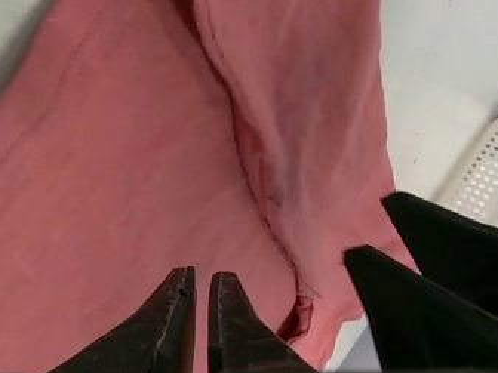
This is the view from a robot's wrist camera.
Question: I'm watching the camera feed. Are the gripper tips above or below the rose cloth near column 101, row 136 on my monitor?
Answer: In the camera image, the gripper tips are below the rose cloth near column 101, row 136.

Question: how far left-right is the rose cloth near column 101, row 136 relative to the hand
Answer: Looks like 36 mm to the left.

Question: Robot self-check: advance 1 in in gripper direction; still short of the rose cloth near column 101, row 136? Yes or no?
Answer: Yes.

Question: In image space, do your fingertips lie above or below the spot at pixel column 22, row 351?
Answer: The fingertips appear above the spot at pixel column 22, row 351 in the shot.

